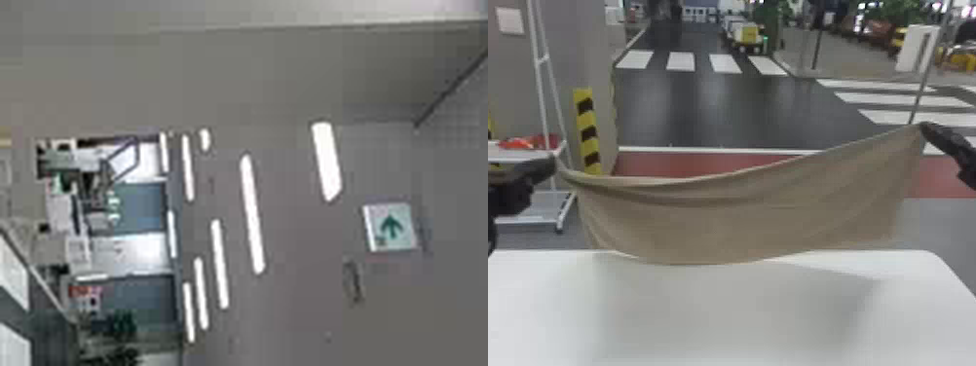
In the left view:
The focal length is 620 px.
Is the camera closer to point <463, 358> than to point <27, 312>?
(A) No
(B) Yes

B

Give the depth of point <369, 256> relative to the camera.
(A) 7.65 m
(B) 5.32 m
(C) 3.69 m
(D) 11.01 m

C

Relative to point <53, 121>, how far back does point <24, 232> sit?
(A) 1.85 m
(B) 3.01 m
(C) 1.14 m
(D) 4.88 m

D

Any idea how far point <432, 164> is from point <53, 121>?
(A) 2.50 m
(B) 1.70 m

B

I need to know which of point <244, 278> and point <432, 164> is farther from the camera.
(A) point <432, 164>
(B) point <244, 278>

B

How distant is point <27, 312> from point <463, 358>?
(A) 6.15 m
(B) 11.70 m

A

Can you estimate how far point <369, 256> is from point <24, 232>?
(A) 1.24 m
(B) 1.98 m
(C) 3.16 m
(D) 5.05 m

D

